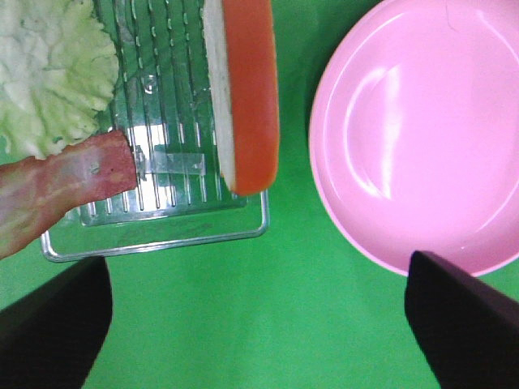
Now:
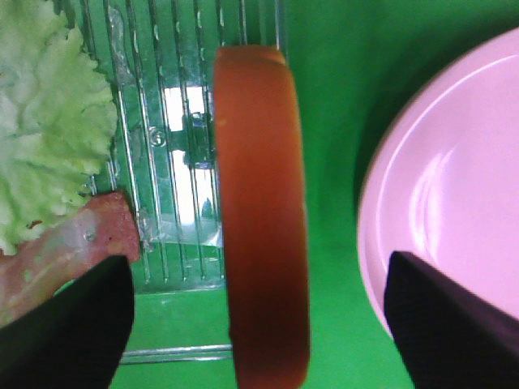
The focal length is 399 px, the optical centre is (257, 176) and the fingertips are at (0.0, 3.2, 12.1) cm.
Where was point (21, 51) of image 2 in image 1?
[50, 7]
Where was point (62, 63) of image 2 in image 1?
[78, 22]
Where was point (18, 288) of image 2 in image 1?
[43, 193]
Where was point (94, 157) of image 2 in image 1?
[101, 97]
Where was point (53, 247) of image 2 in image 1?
[66, 174]
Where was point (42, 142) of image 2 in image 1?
[65, 77]
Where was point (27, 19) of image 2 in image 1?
out of view
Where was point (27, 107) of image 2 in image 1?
[54, 49]
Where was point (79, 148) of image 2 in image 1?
[90, 90]
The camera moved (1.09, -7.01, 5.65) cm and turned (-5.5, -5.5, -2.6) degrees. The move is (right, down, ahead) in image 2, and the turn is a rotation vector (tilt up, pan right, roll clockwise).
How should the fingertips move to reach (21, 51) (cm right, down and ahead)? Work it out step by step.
In image 1: (50, 7)
Lens distortion: small
Corrected for the turn = (50, 7) rotated by (5.5, 5.5, 2.6) degrees = (97, -40)
Disparity in y = -40 - 51 = -91 px
Pixels from centre = -40 - 176 = -216 px
Depth = (focal length * move down - pixels from centre * move ahead) / disparity = (399 * (-7.01) - (-216) * 5.65) / (-91) = (-2796.99 - (-1220.4)) / (-91) = -1576.59 / (-91) = 17.3 cm
Right of the camera = (x - centre x) * depth / focal length = (21 - 257) * 17.3 / 399 = -10.2 cm
Down from the camera = (y - centre y) * depth / focal length = (51 - 176) * 17.3 / 399 = -5.4 cm
From the fingertips = (right, down, depth) - fingertips = (-10.2, -5.4, 17.3) - (0.0, 3.2, 12.1) = (-10.2, -8.6, 5.2) cm
If I closed now, would that point be between the fingertips? no
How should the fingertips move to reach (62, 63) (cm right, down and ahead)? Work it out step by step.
In image 1: (78, 22)
Lens distortion: small
Corrected for the turn = (78, 22) rotated by (5.5, 5.5, 2.6) degrees = (124, -24)
Disparity in y = -24 - 63 = -87 px
Pixels from centre = -24 - 176 = -200 px
Depth = (focal length * move down - pixels from centre * move ahead) / disparity = (399 * (-7.01) - (-200) * 5.65) / (-87) = (-2796.99 - (-1130)) / (-87) = -1666.99 / (-87) = 19.2 cm
Right of the camera = (x - centre x) * depth / focal length = (62 - 257) * 19.2 / 399 = -9.4 cm
Down from the camera = (y - centre y) * depth / focal length = (63 - 176) * 19.2 / 399 = -5.4 cm
From the fingertips = (right, down, depth) - fingertips = (-9.4, -5.4, 19.2) - (0.0, 3.2, 12.1) = (-9.4, -8.6, 7.1) cm
If I closed now, would that point be between the fingertips? no
